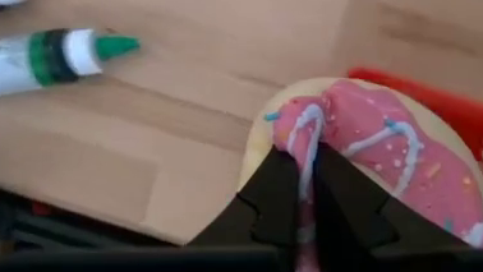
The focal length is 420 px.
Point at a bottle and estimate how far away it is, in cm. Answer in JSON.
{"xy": [32, 61], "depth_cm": 23.5}
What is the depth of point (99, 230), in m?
0.279
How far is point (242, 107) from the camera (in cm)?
26.5
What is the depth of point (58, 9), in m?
0.267
